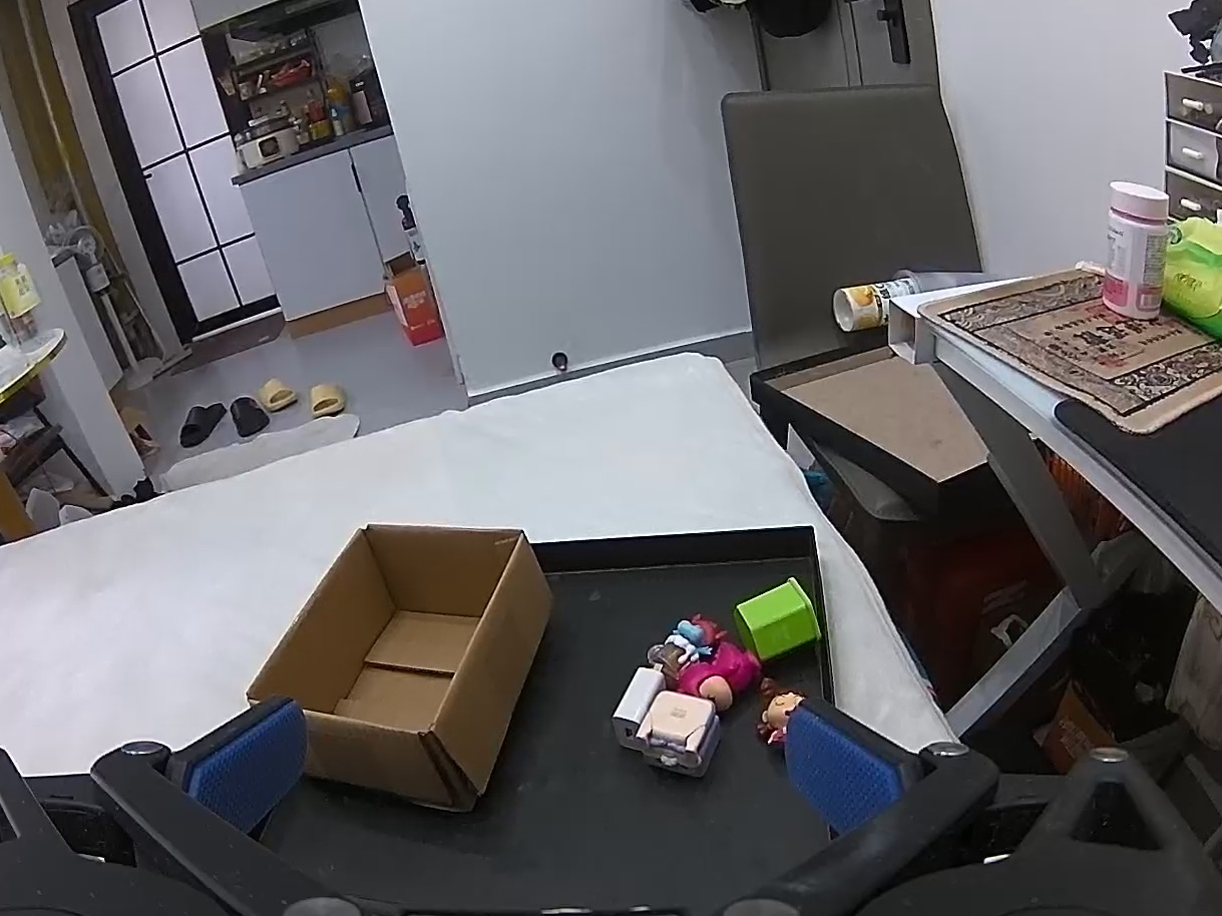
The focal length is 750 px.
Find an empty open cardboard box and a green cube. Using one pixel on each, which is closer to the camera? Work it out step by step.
Empty open cardboard box: at (413, 652), depth ≈ 62.0 cm
Green cube: at (774, 617), depth ≈ 51.1 cm
Compare the depths: 51.1 < 62.0
Closer to the camera: green cube
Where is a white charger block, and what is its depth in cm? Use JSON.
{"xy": [639, 704], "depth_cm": 49.8}
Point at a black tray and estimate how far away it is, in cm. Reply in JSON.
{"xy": [592, 813], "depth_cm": 47.6}
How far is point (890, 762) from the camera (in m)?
0.09
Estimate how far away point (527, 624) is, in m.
0.56
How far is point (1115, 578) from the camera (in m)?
0.65
